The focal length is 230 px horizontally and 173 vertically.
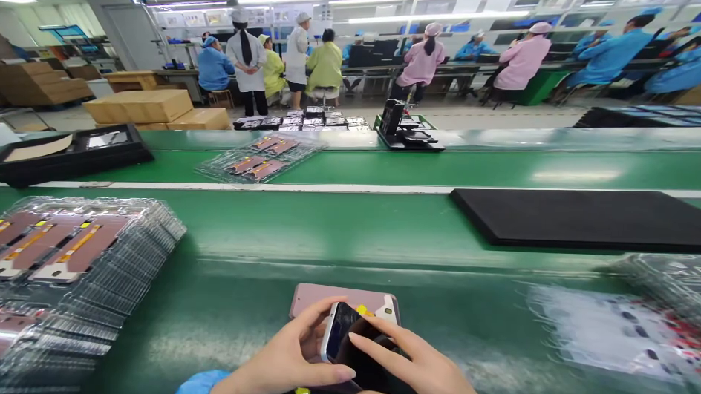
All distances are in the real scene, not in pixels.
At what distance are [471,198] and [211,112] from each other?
2.107 m

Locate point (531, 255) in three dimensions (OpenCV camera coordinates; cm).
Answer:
(34.7, 15.8, 56.6)

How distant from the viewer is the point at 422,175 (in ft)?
2.767

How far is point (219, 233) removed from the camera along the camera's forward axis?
0.479m

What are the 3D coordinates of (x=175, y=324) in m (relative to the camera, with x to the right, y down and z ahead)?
(-0.272, 0.270, 0.306)

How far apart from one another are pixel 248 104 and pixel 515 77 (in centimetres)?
355.8

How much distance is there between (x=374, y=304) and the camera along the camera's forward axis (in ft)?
1.269

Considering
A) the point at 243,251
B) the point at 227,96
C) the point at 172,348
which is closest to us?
the point at 172,348

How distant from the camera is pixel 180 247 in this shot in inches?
16.98

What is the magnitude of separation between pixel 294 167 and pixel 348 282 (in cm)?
52.4

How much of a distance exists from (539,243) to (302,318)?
0.551m

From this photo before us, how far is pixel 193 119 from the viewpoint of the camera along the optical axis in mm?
1705

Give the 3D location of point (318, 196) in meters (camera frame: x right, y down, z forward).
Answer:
(-0.094, -0.004, 0.662)

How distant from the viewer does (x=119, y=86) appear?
10.209 ft

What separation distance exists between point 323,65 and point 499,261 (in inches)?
142.67

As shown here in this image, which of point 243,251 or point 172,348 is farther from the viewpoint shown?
point 243,251

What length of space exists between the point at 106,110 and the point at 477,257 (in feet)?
7.866

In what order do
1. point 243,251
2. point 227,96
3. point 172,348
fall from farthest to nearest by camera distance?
point 227,96 → point 243,251 → point 172,348

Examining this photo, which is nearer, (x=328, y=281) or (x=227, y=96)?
(x=328, y=281)

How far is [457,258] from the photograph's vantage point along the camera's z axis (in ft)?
1.720

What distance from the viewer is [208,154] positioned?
81.6 centimetres

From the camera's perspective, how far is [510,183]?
0.834 meters

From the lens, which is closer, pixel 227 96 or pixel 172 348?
pixel 172 348
